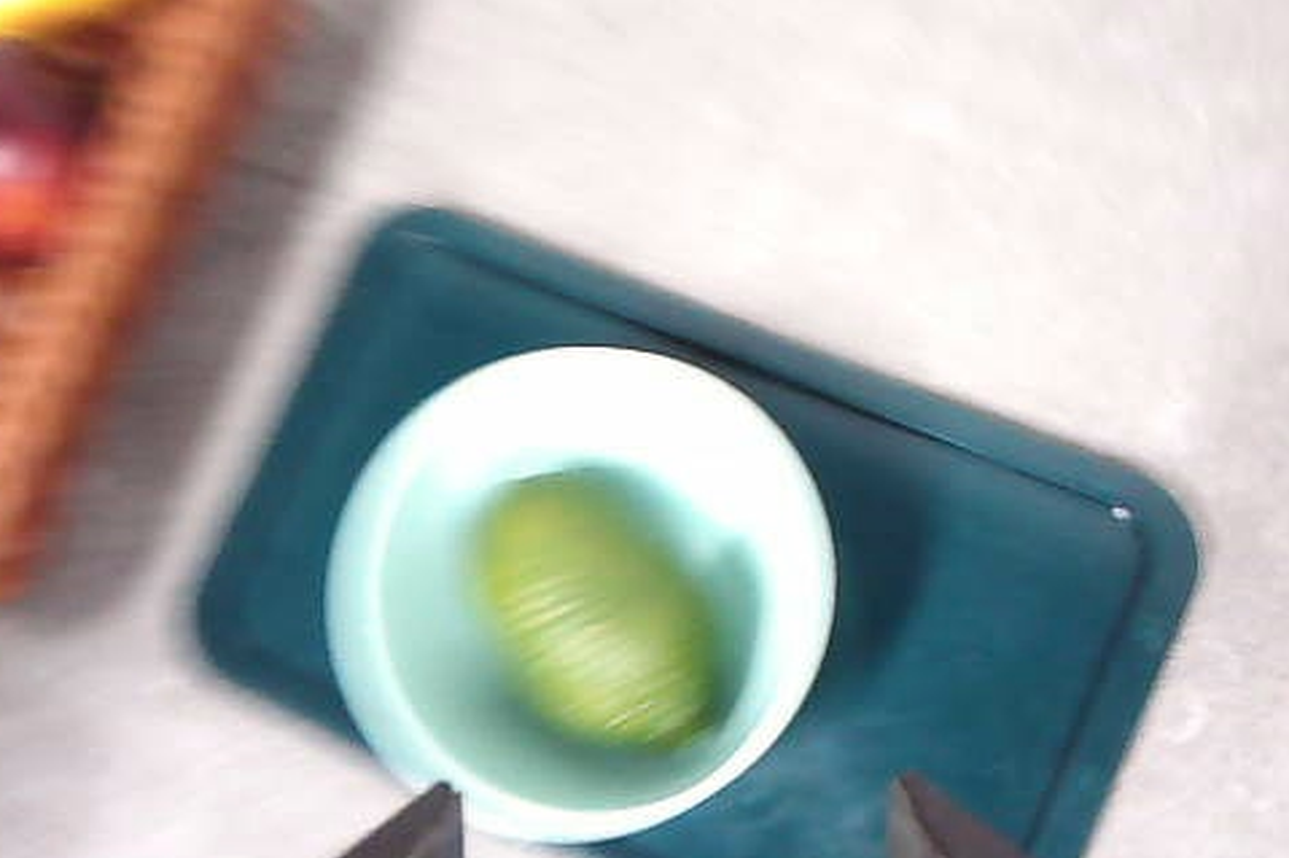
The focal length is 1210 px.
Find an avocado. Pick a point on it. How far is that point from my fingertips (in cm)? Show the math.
Where the fingertips would meet: pixel (679, 819), depth ≈ 12.3 cm
Avocado: pixel (596, 609), depth ≈ 29.8 cm
Ahead = object depth − fingertip depth = 29.8 − 12.3 = 17.5 cm
Right of the fingertips ≈ -1.9 cm
Down from the fingertips ≈ -1.0 cm
Total distance = √(ahead² + right² + down²) = √(17.5² + (-1.9)² + (-1.0)²) = 17.6 cm
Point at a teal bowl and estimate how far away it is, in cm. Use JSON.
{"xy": [396, 665], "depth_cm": 30.9}
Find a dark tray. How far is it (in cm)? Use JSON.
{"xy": [997, 614], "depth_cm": 32.9}
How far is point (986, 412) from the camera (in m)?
0.34
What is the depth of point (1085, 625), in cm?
32.4
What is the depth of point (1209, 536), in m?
0.33
